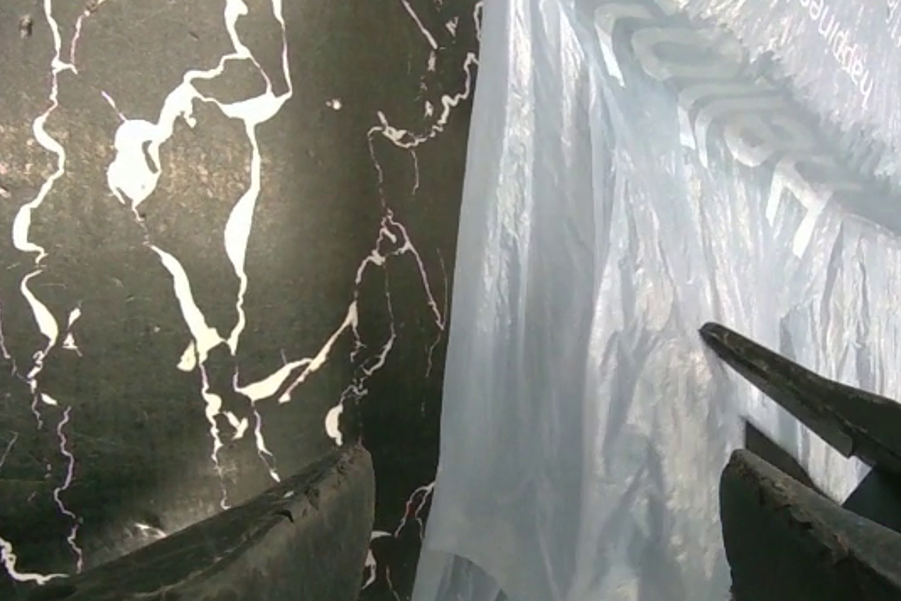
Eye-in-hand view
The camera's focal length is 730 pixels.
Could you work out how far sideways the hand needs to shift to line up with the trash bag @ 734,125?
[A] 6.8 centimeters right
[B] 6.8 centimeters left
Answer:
[A]
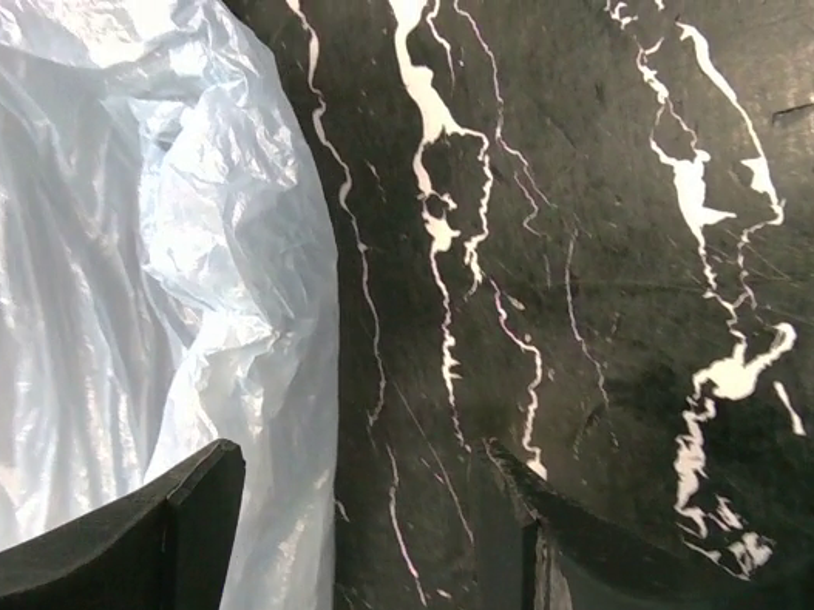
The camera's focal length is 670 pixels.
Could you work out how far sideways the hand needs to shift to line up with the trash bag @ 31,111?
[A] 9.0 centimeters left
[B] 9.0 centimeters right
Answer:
[A]
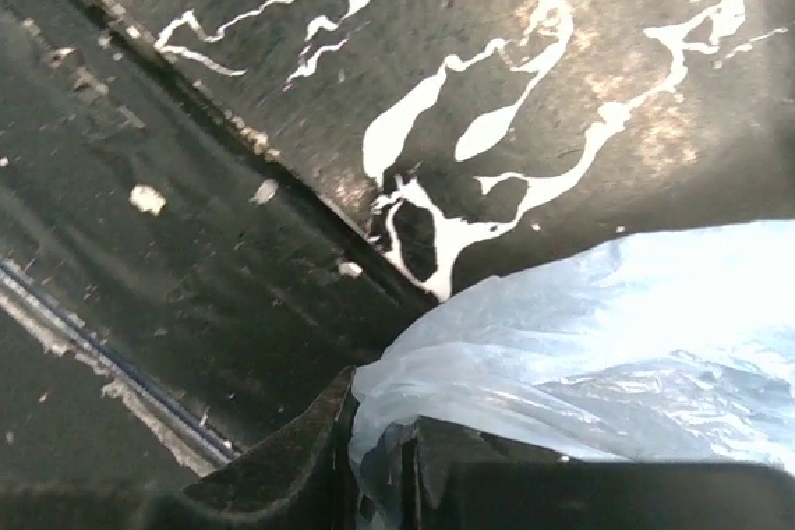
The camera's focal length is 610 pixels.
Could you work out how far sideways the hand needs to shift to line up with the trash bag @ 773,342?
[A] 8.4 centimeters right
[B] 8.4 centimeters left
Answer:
[A]
